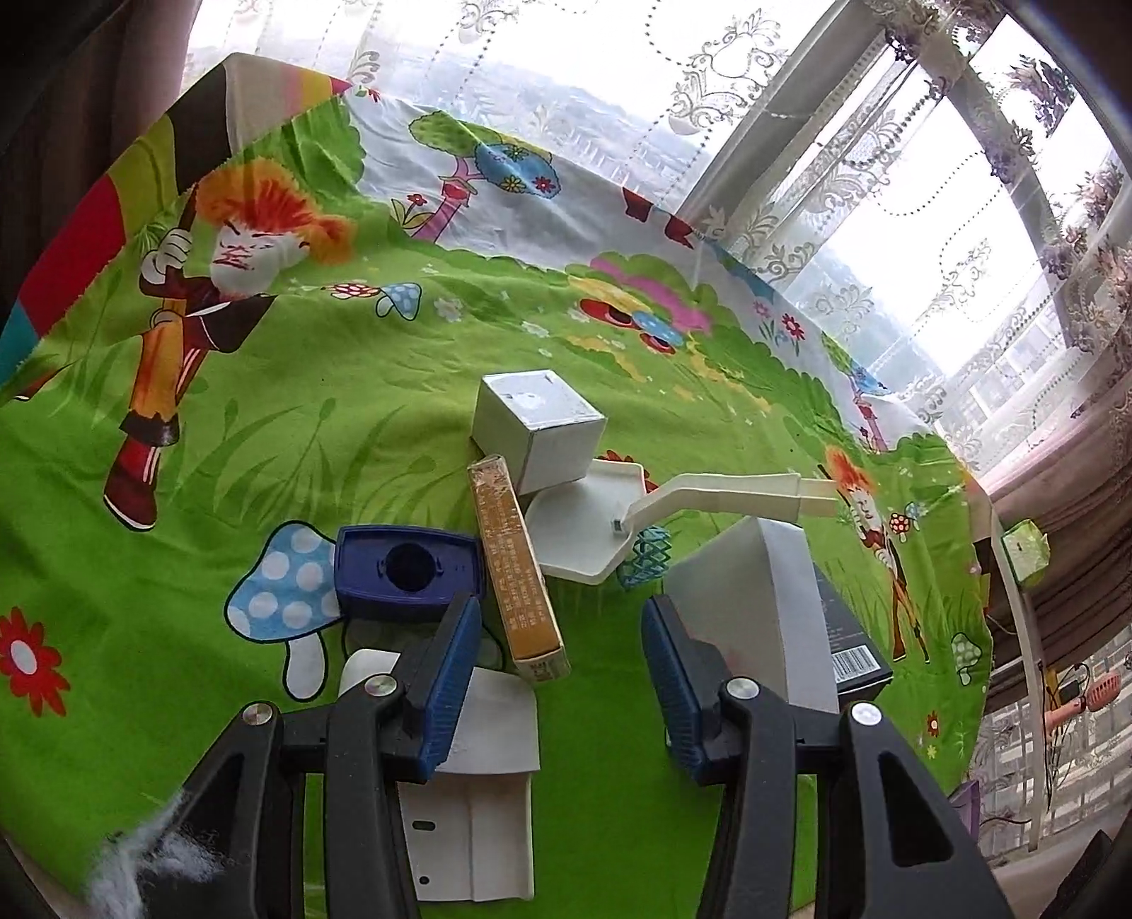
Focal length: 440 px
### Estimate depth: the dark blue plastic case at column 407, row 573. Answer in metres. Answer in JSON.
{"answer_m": 0.133}

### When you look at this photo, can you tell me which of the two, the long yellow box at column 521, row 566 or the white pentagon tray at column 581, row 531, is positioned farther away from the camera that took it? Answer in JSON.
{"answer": "white pentagon tray"}

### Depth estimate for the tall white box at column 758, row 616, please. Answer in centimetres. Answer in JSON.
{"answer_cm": 14.4}

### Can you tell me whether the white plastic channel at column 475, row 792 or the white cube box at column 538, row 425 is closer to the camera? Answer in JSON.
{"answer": "white plastic channel"}

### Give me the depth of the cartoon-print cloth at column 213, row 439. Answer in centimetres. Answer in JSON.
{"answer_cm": 14.2}

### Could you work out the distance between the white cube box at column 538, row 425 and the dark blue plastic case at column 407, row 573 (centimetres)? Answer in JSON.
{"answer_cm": 7.5}

